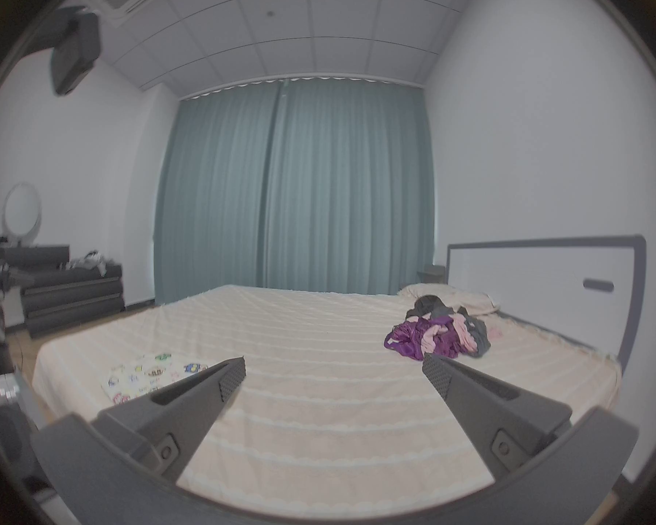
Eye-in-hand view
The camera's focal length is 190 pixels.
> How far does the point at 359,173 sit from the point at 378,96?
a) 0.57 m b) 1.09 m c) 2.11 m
b
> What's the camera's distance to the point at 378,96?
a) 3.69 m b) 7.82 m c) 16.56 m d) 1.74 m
d
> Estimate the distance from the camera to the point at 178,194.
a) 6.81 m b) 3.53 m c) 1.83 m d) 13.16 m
c
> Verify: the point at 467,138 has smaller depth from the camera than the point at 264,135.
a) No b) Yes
b
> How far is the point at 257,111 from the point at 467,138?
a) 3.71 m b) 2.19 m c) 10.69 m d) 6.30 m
b
